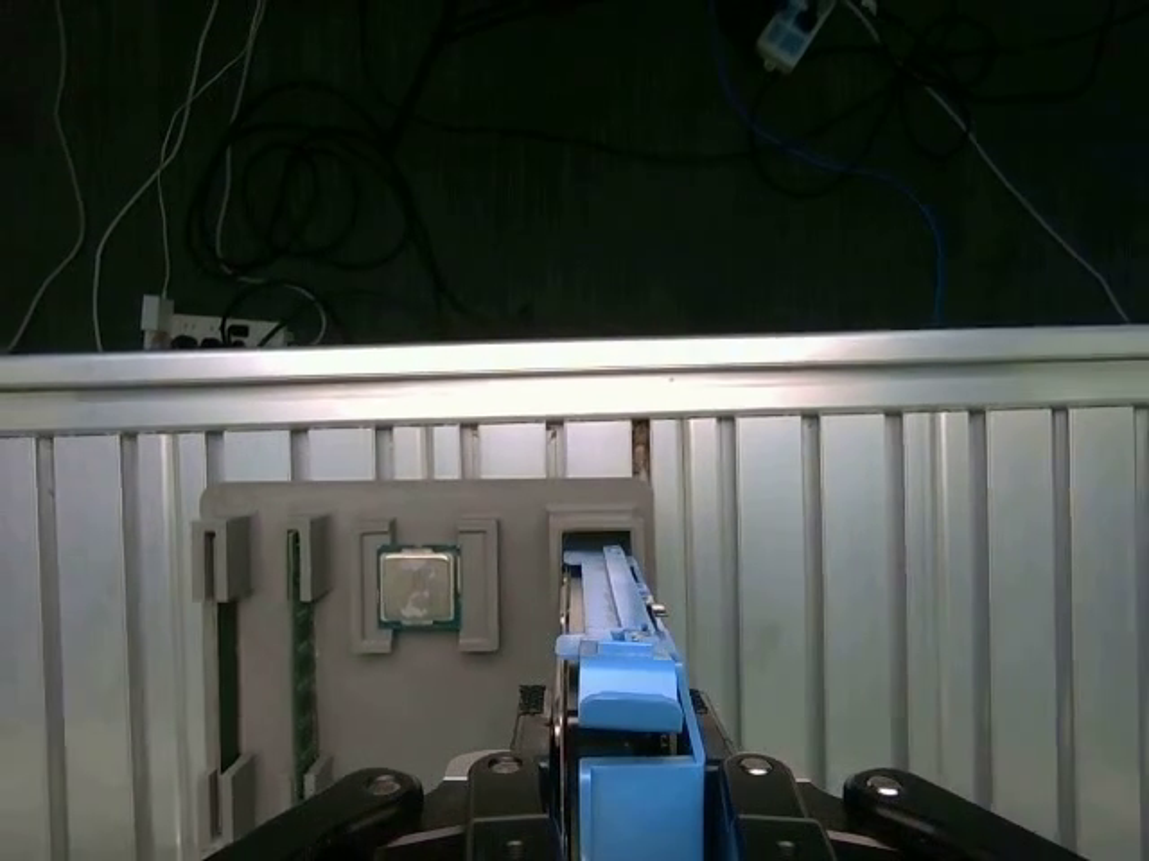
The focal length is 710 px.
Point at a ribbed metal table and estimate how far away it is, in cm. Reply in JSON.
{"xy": [900, 592], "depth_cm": 33.4}
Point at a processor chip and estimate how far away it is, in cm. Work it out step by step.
Pixel: (417, 589)
Opposite edges: (377, 586), (458, 586)
Apparent size = 458 - 377 = 81 px
Physical size ≈ 3.5 cm
Depth = focal length × physical size / apparent size = 710 × 3.5 / 81 = 30.7 cm
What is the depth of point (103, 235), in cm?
117.6
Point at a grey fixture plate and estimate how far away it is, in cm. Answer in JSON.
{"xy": [422, 513], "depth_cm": 32.0}
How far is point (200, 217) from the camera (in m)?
1.171
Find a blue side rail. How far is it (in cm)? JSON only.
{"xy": [629, 727], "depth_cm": 12.2}
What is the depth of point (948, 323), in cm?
116.3
